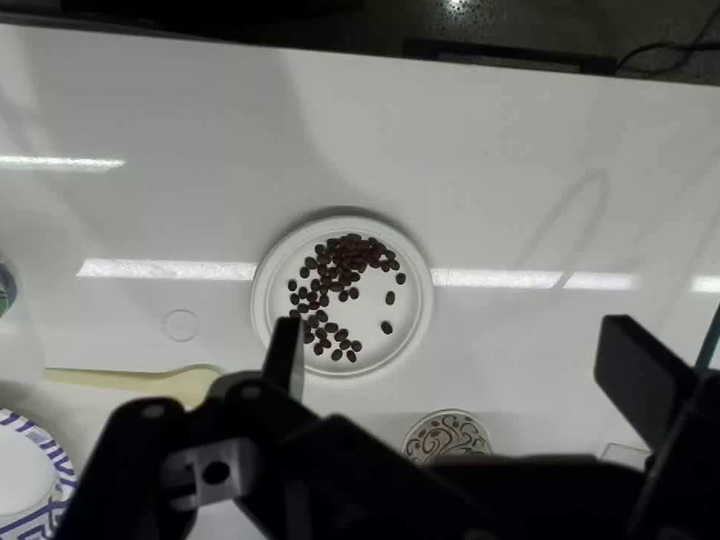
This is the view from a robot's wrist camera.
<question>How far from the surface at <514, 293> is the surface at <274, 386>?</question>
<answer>402 millimetres</answer>
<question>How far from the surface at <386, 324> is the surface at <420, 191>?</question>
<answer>116 millimetres</answer>
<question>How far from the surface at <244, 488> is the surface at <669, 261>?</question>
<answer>497 millimetres</answer>
